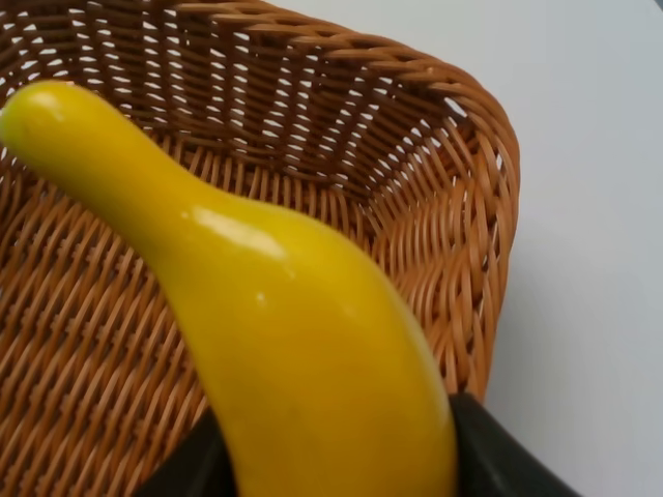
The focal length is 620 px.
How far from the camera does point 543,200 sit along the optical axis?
26.9 centimetres

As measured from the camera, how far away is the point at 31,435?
0.214 metres

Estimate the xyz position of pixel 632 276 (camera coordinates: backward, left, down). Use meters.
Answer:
(-0.264, -0.127, 0.010)

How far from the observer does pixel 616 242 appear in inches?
10.54

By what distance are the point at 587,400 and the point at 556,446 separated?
0.474ft

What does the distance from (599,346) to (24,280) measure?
0.224m

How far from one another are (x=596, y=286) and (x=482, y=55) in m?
0.115

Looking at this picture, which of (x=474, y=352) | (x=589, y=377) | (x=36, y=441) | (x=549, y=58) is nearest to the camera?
(x=474, y=352)

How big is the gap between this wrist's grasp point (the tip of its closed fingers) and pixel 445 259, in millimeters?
94

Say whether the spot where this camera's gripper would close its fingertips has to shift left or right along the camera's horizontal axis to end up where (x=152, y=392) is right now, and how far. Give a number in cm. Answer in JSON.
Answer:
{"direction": "left", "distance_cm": 6.7}

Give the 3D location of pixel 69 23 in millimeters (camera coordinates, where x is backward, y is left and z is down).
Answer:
(-227, 93, -83)

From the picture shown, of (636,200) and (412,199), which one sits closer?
(412,199)

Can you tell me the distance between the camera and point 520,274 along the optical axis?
258mm

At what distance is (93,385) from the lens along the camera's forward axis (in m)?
0.219

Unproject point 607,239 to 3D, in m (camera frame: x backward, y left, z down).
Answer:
(-0.268, -0.118, -0.006)

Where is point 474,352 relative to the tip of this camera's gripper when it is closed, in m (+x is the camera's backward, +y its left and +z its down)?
(-0.056, -0.036, -0.003)

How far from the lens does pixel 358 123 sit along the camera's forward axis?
0.230 meters

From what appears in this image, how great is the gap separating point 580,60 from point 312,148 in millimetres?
141

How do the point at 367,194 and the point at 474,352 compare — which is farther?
the point at 367,194

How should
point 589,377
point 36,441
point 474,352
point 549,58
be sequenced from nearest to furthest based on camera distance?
point 474,352 < point 36,441 < point 589,377 < point 549,58

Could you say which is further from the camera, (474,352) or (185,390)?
(185,390)

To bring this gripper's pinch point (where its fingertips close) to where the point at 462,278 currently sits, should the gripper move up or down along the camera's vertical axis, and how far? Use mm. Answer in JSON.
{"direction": "up", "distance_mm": 23}

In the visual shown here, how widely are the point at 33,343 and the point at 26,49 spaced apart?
108 millimetres

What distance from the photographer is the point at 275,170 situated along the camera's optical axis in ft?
0.843

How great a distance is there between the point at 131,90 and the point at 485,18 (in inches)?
6.52

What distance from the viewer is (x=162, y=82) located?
239 mm

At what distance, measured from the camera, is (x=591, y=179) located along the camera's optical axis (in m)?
0.275
